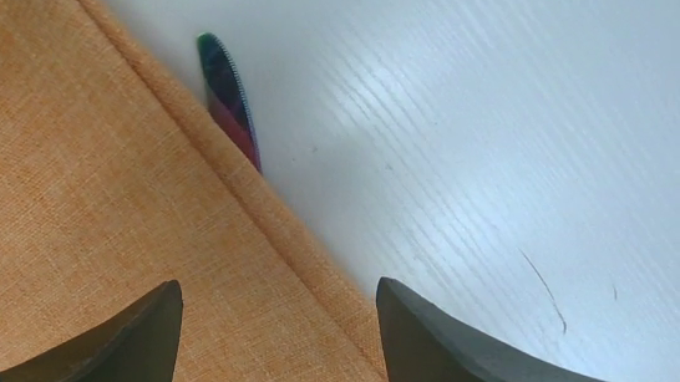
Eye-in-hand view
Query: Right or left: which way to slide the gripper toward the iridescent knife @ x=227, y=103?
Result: Looks like left.
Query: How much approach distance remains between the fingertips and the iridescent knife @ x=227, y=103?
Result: 4in along the approach axis.
